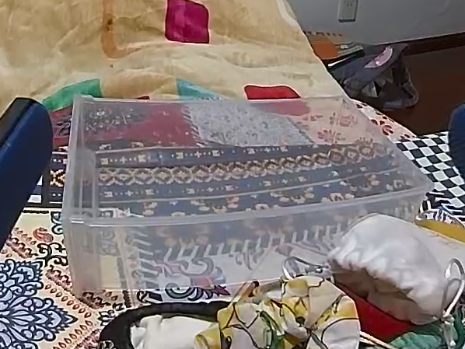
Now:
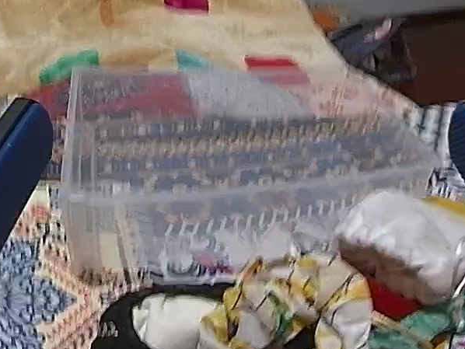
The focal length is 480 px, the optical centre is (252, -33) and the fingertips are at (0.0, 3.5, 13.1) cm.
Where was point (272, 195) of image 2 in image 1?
[269, 220]
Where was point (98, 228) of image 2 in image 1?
[98, 250]
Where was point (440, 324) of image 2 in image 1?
[431, 344]
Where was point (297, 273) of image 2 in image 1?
[288, 294]
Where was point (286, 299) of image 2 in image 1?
[277, 318]
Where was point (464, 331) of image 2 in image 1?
out of view
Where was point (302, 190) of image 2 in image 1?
[299, 215]
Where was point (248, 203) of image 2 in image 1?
[245, 228]
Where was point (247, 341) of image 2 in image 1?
out of view
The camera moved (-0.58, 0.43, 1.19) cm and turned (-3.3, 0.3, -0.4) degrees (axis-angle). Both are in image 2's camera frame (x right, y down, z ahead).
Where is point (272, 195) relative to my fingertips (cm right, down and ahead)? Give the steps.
In image 1: (269, 220)
Lens distortion: too large to triangulate
Depth by eye ≈ 26.7 cm
Right of the camera ≈ 1.2 cm
Down from the camera ≈ 13.8 cm
From the fingertips = (right, down, depth) - fingertips = (1.2, 13.8, 26.7) - (0.0, 3.5, 13.1) = (1.2, 10.3, 13.6) cm
Between the fingers? no
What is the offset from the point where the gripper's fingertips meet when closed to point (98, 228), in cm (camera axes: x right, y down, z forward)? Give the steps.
In image 1: (98, 250)
Lens distortion: too large to triangulate
Depth by eye ≈ 24.1 cm
Right of the camera ≈ -9.1 cm
Down from the camera ≈ 15.3 cm
From the fingertips = (right, down, depth) - fingertips = (-9.1, 15.3, 24.1) - (0.0, 3.5, 13.1) = (-9.1, 11.8, 11.0) cm
Between the fingers? no
